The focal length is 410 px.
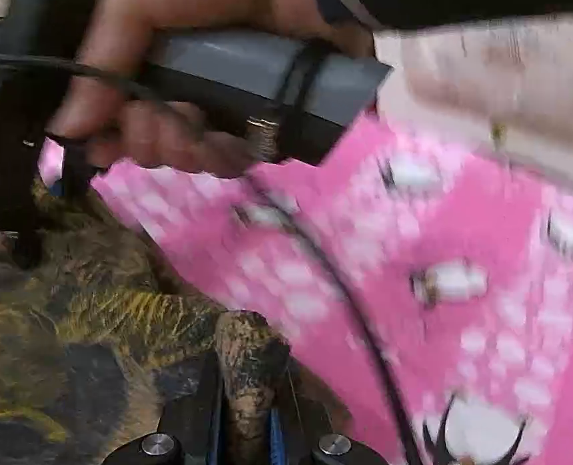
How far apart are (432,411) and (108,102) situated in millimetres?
185

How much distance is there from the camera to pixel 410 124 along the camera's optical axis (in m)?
0.588

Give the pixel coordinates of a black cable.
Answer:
(347, 287)

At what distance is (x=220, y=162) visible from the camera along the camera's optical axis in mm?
147

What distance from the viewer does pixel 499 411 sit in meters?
0.166

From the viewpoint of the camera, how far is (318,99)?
4.88 inches

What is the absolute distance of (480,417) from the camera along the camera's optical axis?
0.536 feet

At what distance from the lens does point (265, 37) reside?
0.123m

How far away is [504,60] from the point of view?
0.464 meters

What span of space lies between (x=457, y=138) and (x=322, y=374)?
0.486m

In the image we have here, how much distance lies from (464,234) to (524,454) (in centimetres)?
16.0

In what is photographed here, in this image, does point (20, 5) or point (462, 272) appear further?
point (462, 272)

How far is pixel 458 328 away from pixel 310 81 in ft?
0.527

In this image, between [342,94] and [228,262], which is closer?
[342,94]

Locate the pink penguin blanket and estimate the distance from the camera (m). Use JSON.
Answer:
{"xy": [513, 300], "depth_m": 0.227}

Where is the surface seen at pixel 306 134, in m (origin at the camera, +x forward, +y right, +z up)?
(0.130, 0.007, 0.032)

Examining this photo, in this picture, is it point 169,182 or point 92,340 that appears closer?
point 92,340

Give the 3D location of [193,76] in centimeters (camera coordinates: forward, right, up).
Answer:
(12.7, -3.0, 5.2)

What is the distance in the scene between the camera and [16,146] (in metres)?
0.144
